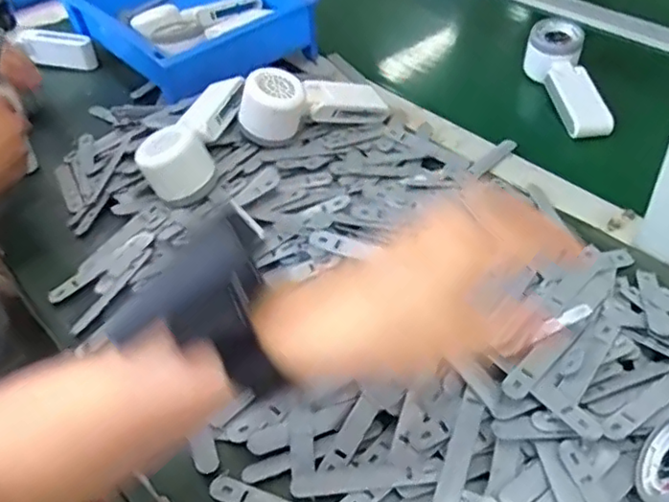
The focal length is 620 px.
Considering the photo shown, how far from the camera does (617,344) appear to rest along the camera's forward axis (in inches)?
16.25

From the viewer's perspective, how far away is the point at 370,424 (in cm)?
40.8

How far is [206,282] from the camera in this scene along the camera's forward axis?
0.832 feet

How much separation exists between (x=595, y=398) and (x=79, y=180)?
528 mm

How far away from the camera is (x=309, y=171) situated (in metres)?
0.61

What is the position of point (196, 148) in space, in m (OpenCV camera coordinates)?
(-0.122, -0.090, 0.549)

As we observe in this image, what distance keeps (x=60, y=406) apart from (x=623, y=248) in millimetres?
439

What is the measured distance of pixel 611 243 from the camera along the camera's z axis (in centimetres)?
52.5

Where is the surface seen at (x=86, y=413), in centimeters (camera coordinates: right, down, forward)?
(-11.3, 7.4, 28.5)

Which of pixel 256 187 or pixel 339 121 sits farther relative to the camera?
pixel 339 121

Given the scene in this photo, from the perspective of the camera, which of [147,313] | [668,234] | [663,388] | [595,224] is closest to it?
[147,313]

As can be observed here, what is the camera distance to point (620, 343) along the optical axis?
0.41 m

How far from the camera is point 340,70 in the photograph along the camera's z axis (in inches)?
32.31

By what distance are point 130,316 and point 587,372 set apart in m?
0.28

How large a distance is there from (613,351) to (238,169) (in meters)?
0.37

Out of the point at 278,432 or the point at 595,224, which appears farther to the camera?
the point at 595,224

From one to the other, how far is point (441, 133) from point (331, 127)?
11.8cm

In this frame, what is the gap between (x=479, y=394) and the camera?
1.300 feet

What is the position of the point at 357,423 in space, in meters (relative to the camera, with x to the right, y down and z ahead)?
(0.015, 0.113, 0.408)

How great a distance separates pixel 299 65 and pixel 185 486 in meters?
0.55

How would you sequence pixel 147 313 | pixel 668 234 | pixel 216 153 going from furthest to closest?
1. pixel 216 153
2. pixel 668 234
3. pixel 147 313

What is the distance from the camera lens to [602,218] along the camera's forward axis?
1.808 feet

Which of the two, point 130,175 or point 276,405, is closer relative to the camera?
point 276,405
